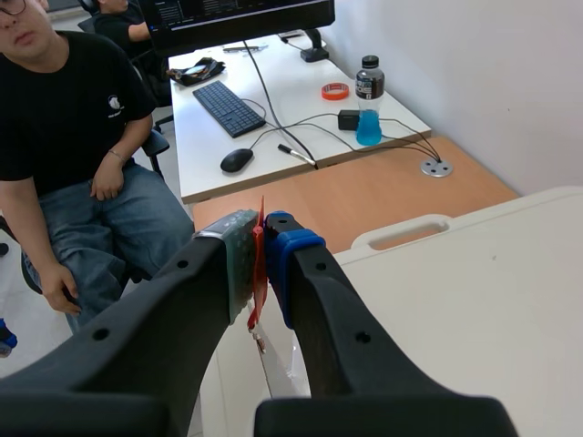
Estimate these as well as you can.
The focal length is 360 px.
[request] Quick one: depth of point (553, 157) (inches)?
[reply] 26.2 inches
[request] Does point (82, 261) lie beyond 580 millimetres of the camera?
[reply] Yes
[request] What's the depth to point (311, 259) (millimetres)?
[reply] 95 millimetres
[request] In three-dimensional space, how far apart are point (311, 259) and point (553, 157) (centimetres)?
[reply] 75.6 centimetres
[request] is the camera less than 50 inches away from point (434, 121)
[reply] Yes
